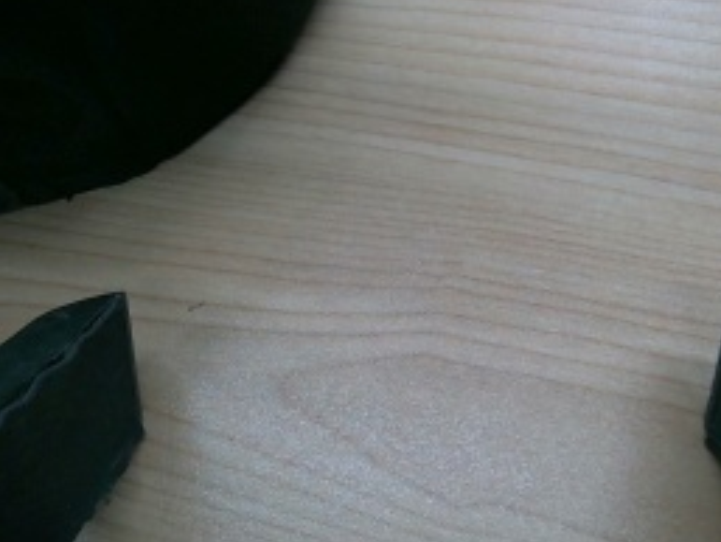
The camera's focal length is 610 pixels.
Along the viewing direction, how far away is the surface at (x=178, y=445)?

0.104 meters

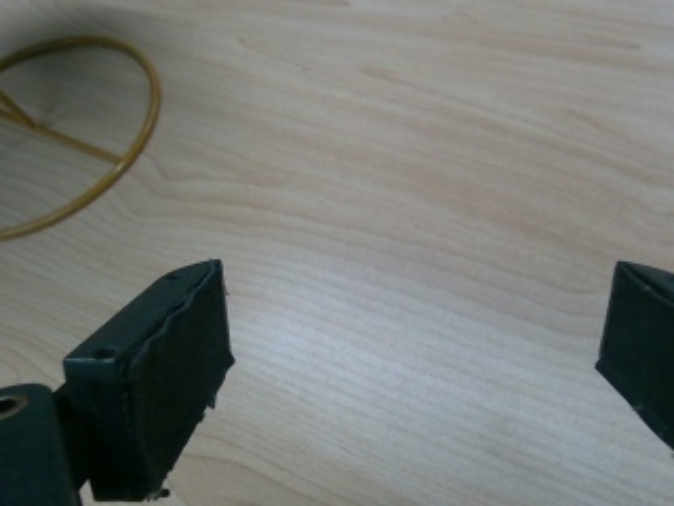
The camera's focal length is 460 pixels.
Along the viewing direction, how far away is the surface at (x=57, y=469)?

0.052 meters

